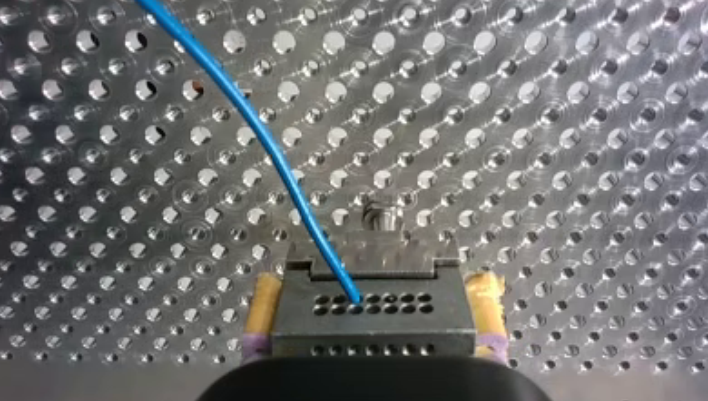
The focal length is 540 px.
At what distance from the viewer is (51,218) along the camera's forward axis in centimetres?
29.0

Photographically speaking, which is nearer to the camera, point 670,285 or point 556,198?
point 556,198

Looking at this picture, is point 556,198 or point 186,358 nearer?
point 556,198

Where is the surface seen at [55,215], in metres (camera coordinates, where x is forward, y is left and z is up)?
(0.289, 0.155, -0.008)

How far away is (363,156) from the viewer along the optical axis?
0.27 metres

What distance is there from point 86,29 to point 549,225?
237 millimetres

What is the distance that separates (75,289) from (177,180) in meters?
0.10

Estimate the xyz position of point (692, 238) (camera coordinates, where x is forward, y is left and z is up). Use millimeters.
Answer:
(279, -175, -20)

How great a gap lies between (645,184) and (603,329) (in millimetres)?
91

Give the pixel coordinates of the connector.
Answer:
[382,302]

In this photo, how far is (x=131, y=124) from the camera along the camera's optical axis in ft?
0.87

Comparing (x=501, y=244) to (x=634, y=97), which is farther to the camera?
(x=501, y=244)

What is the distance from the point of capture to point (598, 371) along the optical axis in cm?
32.1

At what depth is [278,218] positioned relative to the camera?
285 mm

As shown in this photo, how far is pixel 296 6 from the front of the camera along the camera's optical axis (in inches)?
9.33

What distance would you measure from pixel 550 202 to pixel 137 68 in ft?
0.68

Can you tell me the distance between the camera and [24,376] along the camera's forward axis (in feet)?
1.12

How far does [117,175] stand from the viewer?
280 millimetres
